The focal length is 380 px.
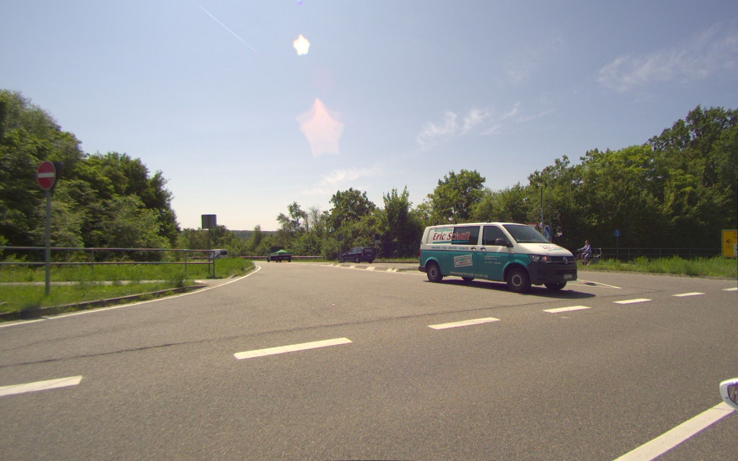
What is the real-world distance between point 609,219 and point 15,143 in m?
43.2

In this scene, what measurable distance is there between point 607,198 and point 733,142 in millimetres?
14201

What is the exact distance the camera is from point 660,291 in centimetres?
1045

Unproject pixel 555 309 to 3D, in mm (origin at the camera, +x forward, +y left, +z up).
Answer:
(7565, -3676, -1459)

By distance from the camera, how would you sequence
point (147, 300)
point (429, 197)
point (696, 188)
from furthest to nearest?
point (429, 197) → point (696, 188) → point (147, 300)

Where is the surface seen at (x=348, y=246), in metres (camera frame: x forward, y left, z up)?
(45.19, 2.77, -1.48)

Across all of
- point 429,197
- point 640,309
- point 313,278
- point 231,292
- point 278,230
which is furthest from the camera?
point 278,230

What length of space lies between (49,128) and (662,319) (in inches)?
1517

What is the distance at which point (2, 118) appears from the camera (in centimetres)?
2218

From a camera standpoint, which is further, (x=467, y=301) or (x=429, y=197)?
(x=429, y=197)

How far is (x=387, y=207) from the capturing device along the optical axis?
40.8 metres

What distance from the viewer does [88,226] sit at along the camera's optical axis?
89.6 ft

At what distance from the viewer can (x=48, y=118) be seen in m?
29.3

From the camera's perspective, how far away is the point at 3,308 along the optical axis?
6.65 metres

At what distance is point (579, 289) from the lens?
34.1ft

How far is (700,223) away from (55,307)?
150ft

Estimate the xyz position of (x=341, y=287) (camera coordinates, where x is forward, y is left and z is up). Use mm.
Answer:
(10521, 839, -1464)

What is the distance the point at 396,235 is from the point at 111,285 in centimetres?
3258

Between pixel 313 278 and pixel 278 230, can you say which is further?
pixel 278 230

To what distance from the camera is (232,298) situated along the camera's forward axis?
867 centimetres

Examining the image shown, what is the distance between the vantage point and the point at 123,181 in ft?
119

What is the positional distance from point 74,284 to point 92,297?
2467 mm

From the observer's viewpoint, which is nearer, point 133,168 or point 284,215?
point 133,168
